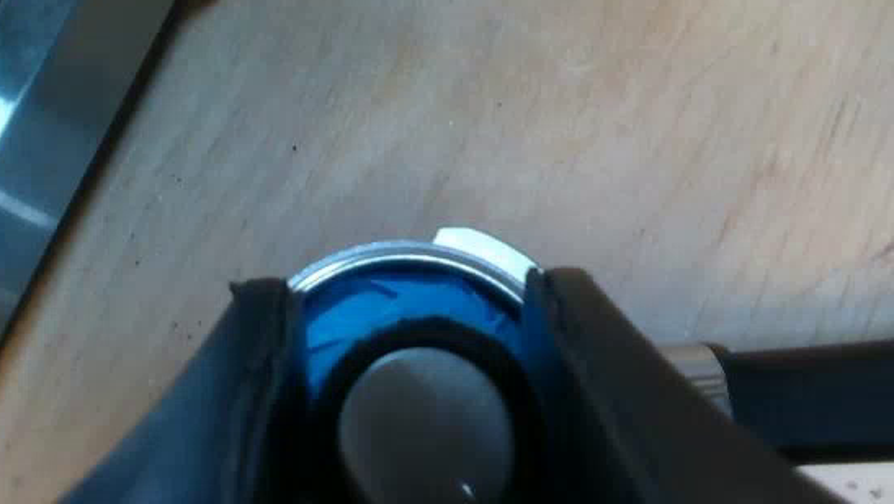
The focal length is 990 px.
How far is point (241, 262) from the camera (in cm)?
22.4
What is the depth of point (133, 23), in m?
0.202
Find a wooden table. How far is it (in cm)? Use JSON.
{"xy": [584, 13], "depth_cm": 23.4}
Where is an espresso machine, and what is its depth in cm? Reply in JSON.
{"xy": [12, 46], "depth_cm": 18.1}
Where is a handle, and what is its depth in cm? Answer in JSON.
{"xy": [813, 380], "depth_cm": 18.4}
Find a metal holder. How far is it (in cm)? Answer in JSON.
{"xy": [396, 254], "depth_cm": 16.6}
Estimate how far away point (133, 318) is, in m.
0.222
